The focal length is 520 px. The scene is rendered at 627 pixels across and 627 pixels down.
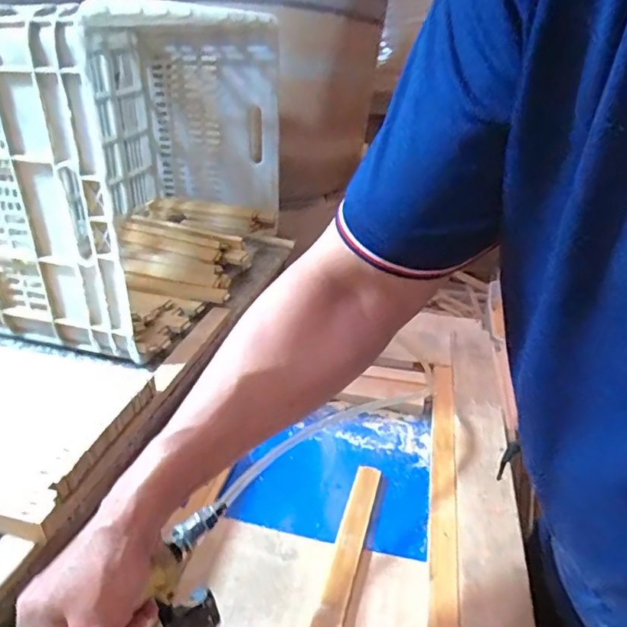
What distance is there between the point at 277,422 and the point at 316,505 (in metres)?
0.283

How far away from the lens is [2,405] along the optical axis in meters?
0.638

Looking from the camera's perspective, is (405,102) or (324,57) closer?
(405,102)

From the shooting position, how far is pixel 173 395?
624 mm

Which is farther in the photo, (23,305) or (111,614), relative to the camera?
(23,305)

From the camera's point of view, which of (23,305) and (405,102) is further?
(23,305)

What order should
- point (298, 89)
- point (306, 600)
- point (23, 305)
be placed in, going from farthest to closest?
point (298, 89)
point (23, 305)
point (306, 600)

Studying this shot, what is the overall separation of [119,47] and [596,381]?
3.267ft

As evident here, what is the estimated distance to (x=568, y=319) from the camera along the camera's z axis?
289mm

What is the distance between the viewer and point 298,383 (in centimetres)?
37.2

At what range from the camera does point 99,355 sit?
0.671 meters

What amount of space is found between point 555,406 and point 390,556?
0.306 m

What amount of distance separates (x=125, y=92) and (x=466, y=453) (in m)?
0.915

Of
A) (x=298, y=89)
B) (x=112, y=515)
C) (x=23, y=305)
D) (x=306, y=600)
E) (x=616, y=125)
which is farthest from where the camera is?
(x=298, y=89)

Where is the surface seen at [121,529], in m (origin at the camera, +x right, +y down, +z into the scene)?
(-0.128, 0.143, 0.321)

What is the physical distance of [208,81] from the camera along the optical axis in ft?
3.415

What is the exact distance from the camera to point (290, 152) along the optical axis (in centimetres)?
142.4

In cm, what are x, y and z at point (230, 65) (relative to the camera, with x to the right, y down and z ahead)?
(-16.3, -46.6, 101.8)

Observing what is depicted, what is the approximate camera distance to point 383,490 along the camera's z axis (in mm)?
621

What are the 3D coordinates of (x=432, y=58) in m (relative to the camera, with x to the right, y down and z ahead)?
(0.061, -0.133, 0.291)

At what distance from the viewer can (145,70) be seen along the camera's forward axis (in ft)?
3.471

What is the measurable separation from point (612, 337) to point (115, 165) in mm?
991

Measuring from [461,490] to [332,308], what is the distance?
0.359 meters
